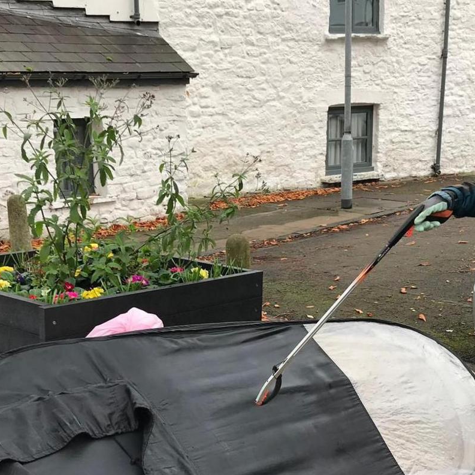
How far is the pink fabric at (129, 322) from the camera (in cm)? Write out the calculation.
Edges: (86, 336), (163, 325)
Physical size ≈ 35.8 cm
Size in pixels = √((163 - 86)² + (336 - 325)²) = 78 px
Focal length ≈ 800 px
Depth = focal length · physical size / size in pixels = 800 · 35.8 / 78 = 367.2 cm
